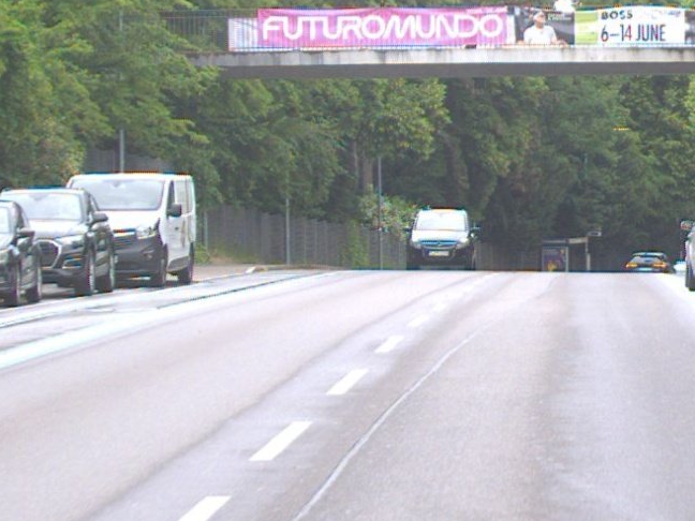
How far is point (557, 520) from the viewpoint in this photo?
1598cm

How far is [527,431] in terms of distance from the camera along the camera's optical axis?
21.4 m

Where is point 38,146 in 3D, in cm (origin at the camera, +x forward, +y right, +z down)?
(7740, -646, -237)

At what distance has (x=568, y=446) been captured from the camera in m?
20.0

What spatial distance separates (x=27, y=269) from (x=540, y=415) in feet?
88.7

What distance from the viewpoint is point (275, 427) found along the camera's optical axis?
21849mm

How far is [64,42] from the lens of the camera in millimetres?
75315

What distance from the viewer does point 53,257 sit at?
49.8 meters

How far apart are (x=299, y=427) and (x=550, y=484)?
4.26m

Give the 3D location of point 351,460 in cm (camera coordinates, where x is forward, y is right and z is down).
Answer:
(1919, 2, 103)

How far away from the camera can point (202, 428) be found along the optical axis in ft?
72.4

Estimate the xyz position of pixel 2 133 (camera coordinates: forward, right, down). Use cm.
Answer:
(7610, -707, -259)

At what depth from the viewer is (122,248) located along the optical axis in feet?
183

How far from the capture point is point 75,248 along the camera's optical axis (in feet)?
181
